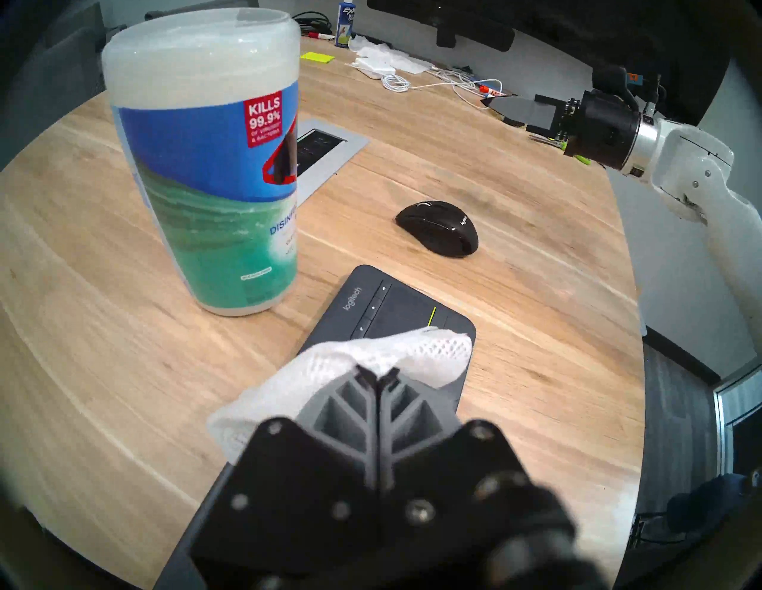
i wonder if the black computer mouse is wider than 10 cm No
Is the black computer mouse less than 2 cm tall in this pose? No
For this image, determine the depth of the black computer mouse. Around 33.5 cm
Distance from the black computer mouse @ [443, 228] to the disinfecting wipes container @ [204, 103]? Around 27.1 cm
